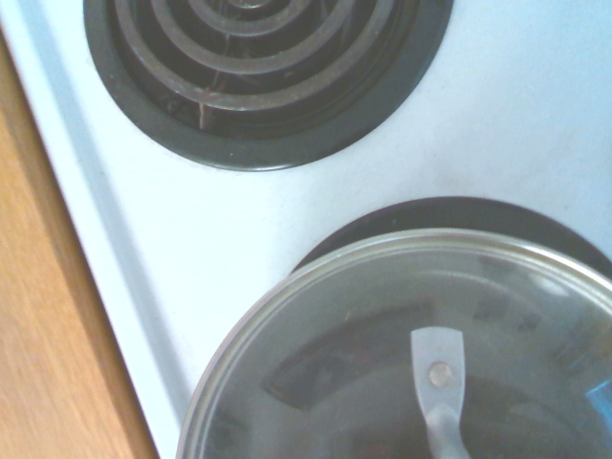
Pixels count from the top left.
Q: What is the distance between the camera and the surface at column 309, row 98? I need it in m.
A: 0.277 m
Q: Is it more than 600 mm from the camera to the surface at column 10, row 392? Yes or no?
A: No
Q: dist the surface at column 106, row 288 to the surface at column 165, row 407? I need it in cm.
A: 6.4 cm
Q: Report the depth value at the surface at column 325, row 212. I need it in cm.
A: 27.6 cm
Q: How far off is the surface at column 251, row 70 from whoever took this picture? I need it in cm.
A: 28.0 cm
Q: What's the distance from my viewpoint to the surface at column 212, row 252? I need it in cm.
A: 28.3 cm
